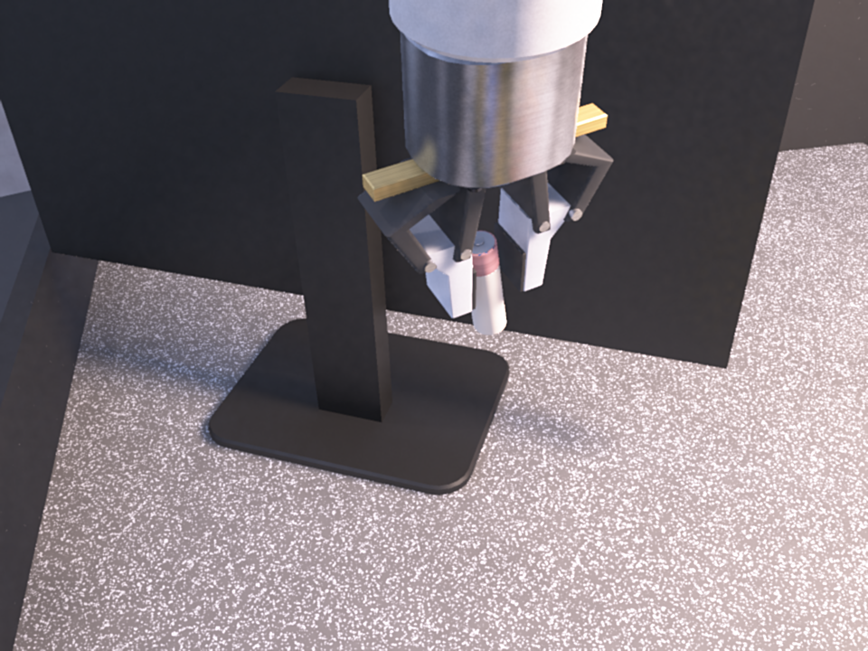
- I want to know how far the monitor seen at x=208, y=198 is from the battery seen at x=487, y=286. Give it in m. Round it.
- Measured point to point, the monitor seen at x=208, y=198 and the battery seen at x=487, y=286 are 0.36 meters apart.
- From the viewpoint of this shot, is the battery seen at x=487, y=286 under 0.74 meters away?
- Yes.
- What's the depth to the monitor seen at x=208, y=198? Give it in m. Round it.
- The image puts the monitor seen at x=208, y=198 at a depth of 0.64 meters.
